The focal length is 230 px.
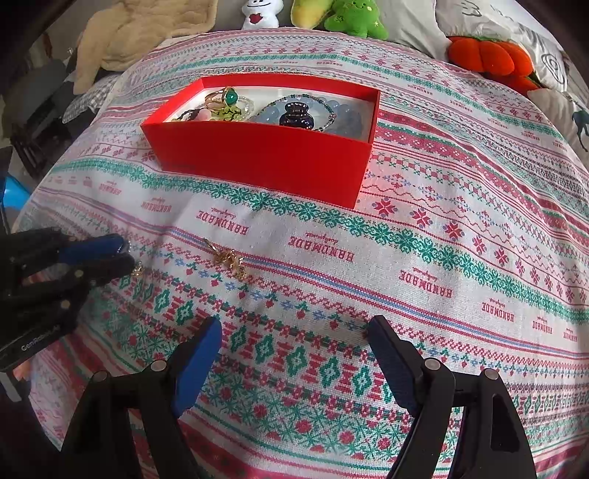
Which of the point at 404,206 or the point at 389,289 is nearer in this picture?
the point at 389,289

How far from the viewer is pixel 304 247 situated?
136mm

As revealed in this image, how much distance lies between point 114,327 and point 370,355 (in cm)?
16.0

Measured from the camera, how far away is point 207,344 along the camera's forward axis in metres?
0.090

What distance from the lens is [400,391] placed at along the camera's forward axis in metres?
0.068

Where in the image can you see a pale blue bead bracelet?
[342, 110]

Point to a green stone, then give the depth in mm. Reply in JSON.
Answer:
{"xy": [228, 97], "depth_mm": 144}

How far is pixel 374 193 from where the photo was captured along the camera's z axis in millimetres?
154

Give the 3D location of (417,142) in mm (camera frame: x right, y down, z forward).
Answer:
(118, -112, 175)

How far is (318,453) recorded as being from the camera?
0.254ft

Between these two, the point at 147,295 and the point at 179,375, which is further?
the point at 147,295

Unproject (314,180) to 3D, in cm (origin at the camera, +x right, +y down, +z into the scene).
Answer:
(1.2, -4.9, 13.7)

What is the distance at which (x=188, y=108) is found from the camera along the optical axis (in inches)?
6.22

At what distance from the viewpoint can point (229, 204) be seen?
15.1 centimetres

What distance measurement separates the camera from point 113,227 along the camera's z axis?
0.480 ft

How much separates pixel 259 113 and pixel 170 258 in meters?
0.124

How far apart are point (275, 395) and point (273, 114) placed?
174 mm

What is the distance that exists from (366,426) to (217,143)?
0.607 feet

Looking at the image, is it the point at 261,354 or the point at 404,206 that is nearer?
the point at 261,354
